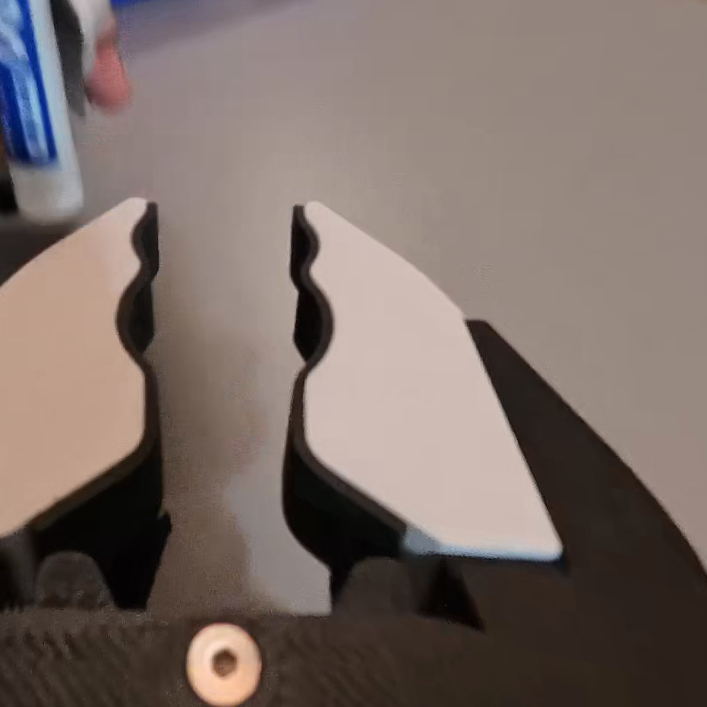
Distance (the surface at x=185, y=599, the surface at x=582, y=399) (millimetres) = 132
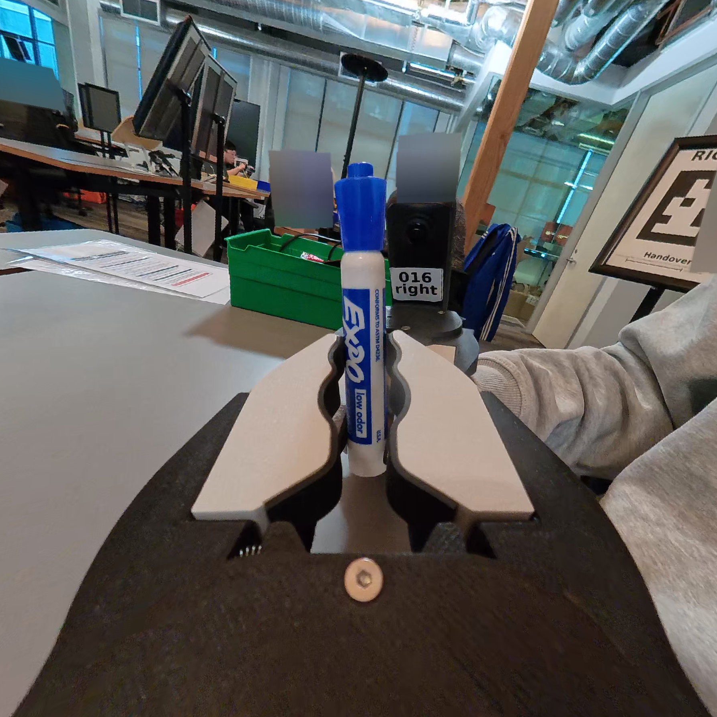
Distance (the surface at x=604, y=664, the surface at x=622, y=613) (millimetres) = 11
